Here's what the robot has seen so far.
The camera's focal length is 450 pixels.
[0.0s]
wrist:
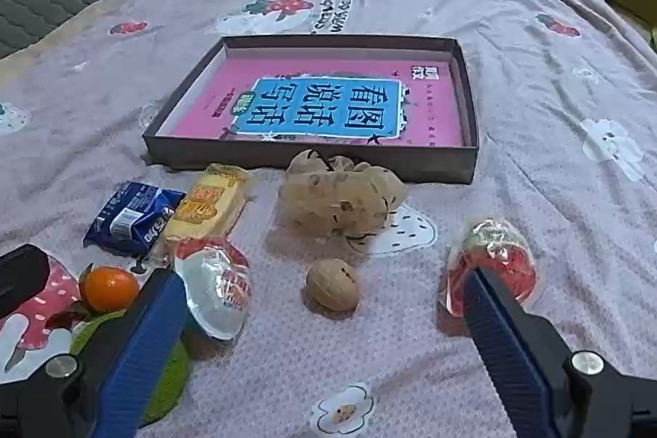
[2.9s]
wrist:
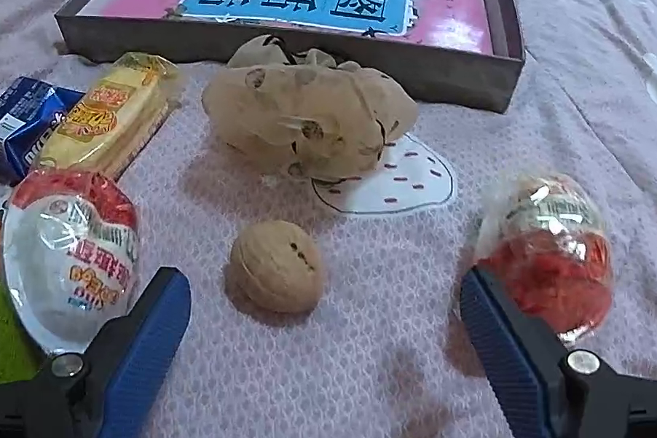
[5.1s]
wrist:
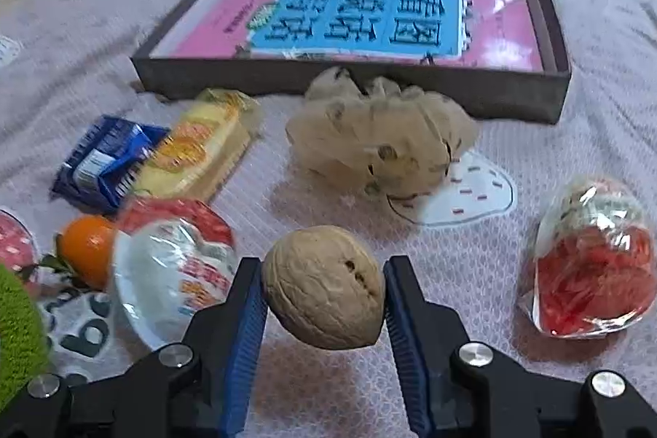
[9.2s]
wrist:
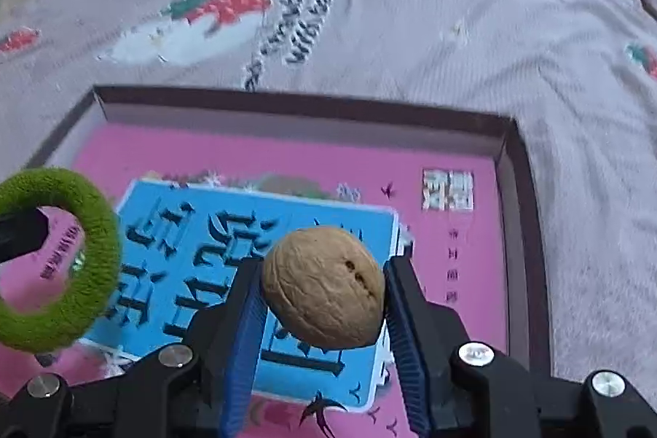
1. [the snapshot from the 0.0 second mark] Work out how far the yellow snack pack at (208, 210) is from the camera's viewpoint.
317mm
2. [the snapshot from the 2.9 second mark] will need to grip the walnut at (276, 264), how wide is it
35mm
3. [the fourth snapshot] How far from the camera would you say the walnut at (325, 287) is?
101mm
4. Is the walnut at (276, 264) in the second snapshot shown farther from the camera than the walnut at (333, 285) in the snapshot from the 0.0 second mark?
No
